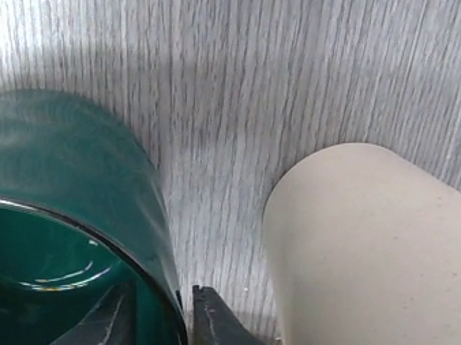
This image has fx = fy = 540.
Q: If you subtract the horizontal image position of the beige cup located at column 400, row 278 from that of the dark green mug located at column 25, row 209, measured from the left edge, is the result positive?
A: No
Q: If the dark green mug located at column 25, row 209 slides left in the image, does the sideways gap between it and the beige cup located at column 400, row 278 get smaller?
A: No
